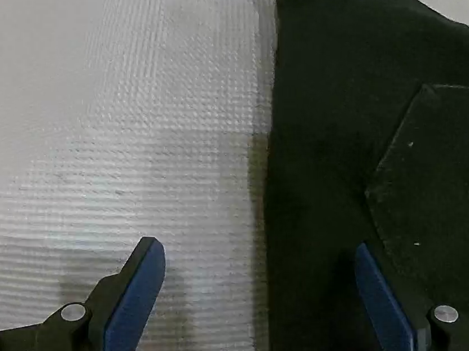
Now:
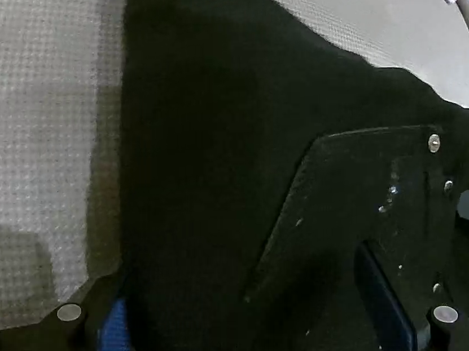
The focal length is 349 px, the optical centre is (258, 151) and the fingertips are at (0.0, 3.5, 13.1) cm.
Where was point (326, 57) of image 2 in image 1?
[433, 21]
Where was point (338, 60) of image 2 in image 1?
[444, 24]
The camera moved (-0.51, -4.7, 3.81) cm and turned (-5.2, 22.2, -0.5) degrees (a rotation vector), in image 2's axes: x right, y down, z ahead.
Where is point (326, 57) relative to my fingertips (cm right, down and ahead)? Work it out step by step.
In image 1: (433, 21)
Lens distortion: too large to triangulate
Depth by eye ≈ 12.8 cm
Right of the camera ≈ 2.6 cm
Down from the camera ≈ -3.6 cm
Offset = (right, down, depth) − fingertips = (2.6, -3.6, 12.8) − (0.0, 3.5, 13.1) = (2.6, -7.1, -0.3) cm
If I closed now, would that point be between the fingertips? no
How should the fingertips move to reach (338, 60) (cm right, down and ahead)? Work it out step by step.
In image 1: (444, 24)
Lens distortion: too large to triangulate
Depth by eye ≈ 13.0 cm
Right of the camera ≈ 3.1 cm
Down from the camera ≈ -3.5 cm
Offset = (right, down, depth) − fingertips = (3.1, -3.5, 13.0) − (0.0, 3.5, 13.1) = (3.1, -7.0, -0.1) cm
If I closed now, would that point be between the fingertips? no
